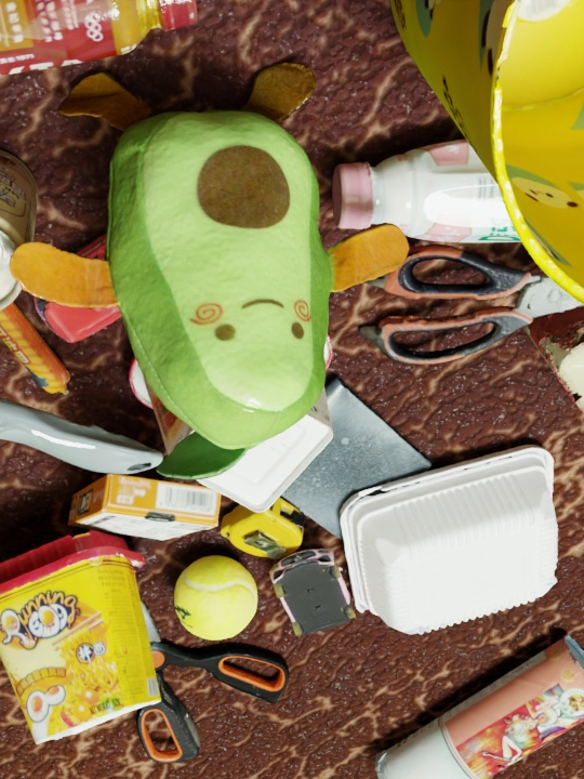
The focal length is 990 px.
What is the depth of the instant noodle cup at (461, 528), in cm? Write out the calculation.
Edges: (347, 569), (556, 516)
Actual span: about 16.9 cm
Span in the image = sqrt((556 - 347)^2 + (569 - 516)^2) = 216 px
Depth = focal length * actual span / span in the image = 990 * 16.9 / 216 = 77.5 cm
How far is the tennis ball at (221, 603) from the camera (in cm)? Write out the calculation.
Edges: (214, 554), (214, 640)
Actual span: about 6.7 cm
Span in the image = 640 - 554 = 86 px
Depth = focal length * actual span / span in the image = 990 * 6.7 / 86 = 77.1 cm
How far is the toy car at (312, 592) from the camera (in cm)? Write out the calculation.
Edges: (298, 551), (328, 629)
Actual span: about 6.6 cm
Span in the image = sqrt((328 - 298)^2 + (629 - 551)^2) = 84 px
Depth = focal length * actual span / span in the image = 990 * 6.6 / 84 = 77.8 cm
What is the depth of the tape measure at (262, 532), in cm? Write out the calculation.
Edges: (219, 528), (303, 528)
Actual span: about 6.4 cm
Span in the image = 303 - 219 = 84 px
Depth = focal length * actual span / span in the image = 990 * 6.4 / 84 = 75.4 cm
